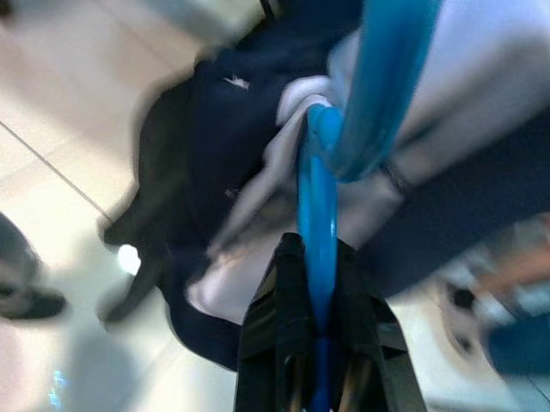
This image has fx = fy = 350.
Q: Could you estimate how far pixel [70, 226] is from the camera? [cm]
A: 80.0 cm
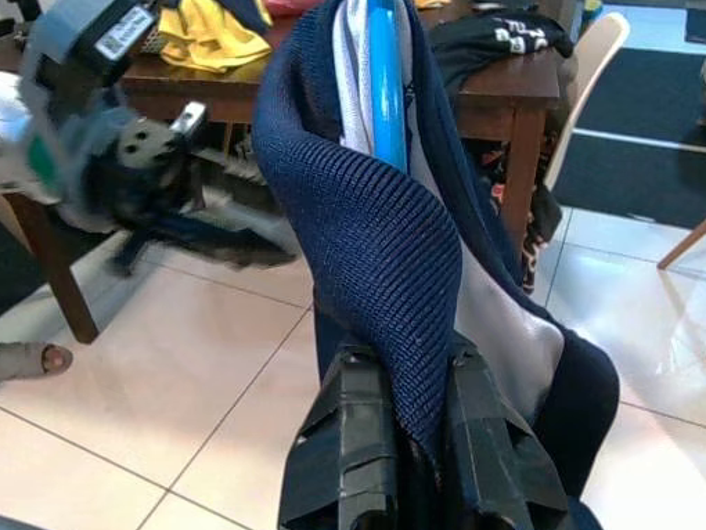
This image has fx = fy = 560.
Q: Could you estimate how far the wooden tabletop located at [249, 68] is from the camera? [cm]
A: 89.9 cm
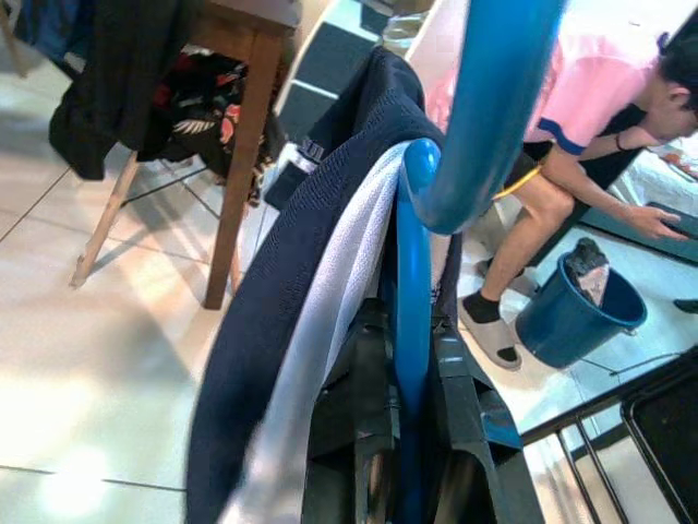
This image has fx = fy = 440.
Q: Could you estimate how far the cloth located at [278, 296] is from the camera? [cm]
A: 11.6 cm
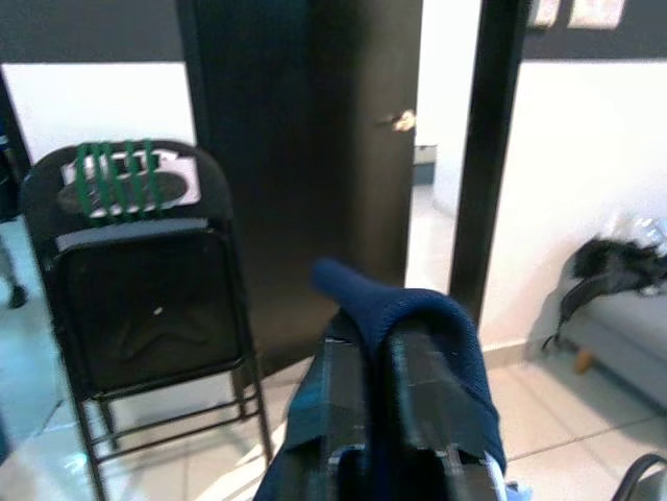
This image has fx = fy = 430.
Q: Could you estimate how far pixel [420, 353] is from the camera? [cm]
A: 7.1 cm
